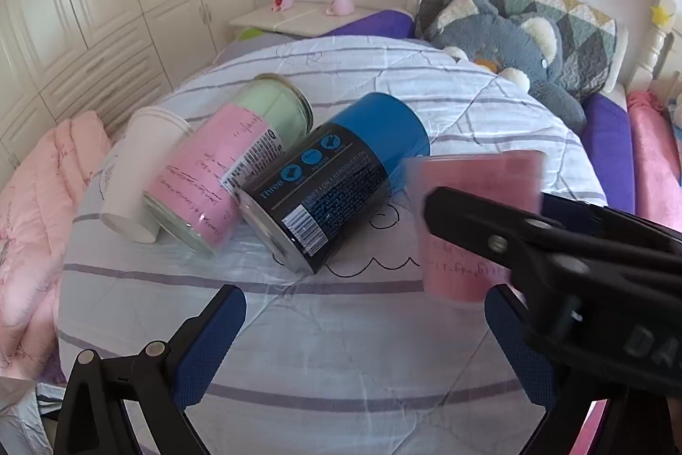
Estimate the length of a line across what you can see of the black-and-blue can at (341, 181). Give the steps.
Real span ≈ 5.3 cm
Opposite edges: (301, 141), (369, 209)
Apparent span = √((369 − 301)² + (209 − 141)²) = 96 px
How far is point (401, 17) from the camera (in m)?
0.848
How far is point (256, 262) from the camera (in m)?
0.179
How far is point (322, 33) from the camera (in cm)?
103.6
